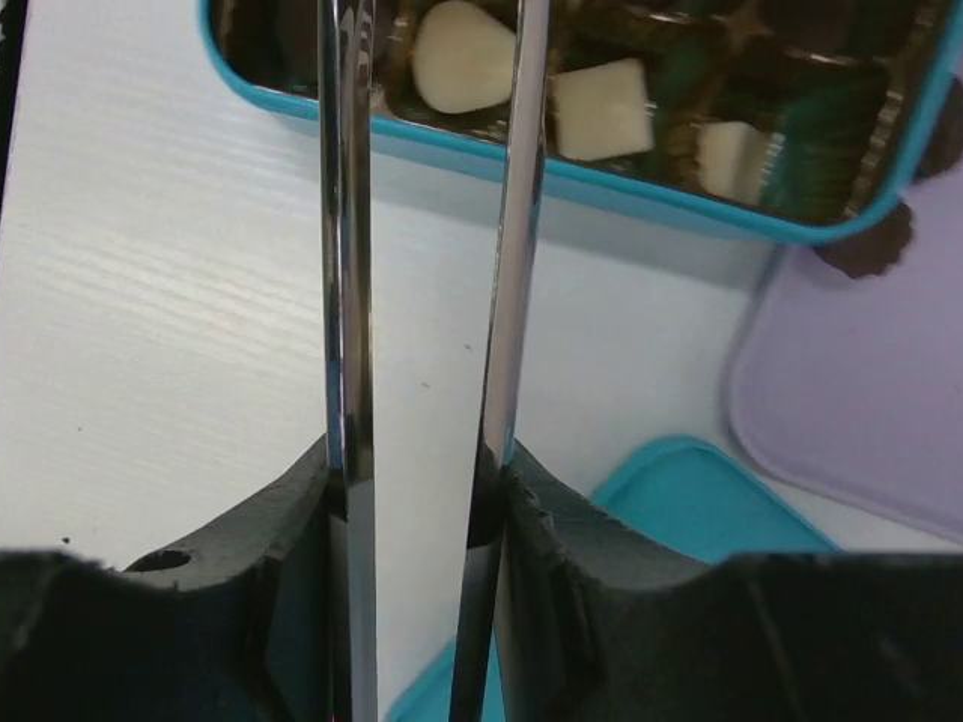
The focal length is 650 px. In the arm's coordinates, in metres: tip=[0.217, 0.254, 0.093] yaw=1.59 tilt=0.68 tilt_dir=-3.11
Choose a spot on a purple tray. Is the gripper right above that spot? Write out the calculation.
Purple tray: pixel (899, 376)
Where the gripper would land: (421, 361)
Error right in the picture ≈ 0.168 m
Error up in the picture ≈ -0.004 m
Picture right, in the arm's axes = (cos(yaw), sin(yaw)) = (cos(1.59), sin(1.59)) = (-0.019, 1.000)
Picture up, in the arm's axes = (-sin(yaw), cos(yaw)) = (-1.000, -0.019)
Move = error right · picture right + error up · picture up = 0.168 · (-0.019, 1.000) + (-0.004) · (-1.000, -0.019) = (0.001, 0.168) m
New position = tip + move = (0.217, 0.254) + (0.001, 0.168) = (0.218, 0.422) m
Distance to move = √(0.001² + 0.168²) = 0.168 m
Lined up (within 0.02 m)? 0.168 ≥ 0.02, so no
